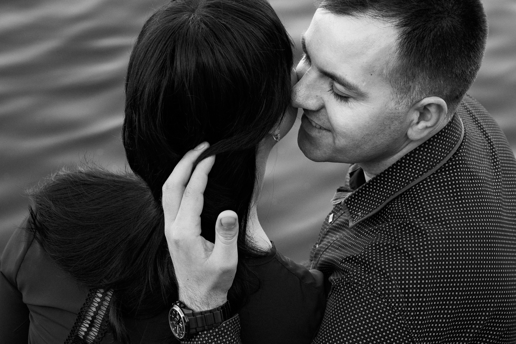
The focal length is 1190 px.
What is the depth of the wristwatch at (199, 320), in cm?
133.0
